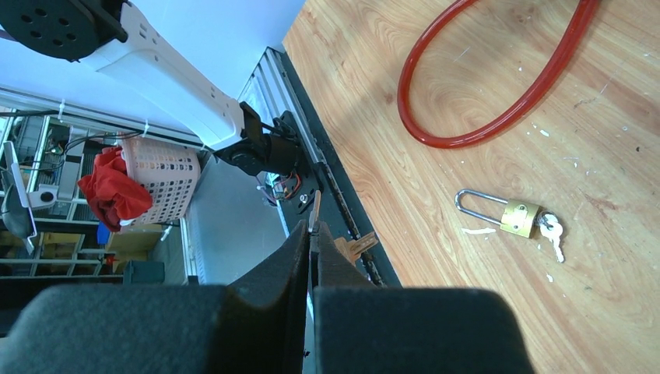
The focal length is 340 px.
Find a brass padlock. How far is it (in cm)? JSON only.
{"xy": [521, 212], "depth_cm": 29.0}
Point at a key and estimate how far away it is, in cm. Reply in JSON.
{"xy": [551, 226], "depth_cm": 27.5}
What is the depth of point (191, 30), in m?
0.665
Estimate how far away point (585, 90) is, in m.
0.277
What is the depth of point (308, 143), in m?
0.569
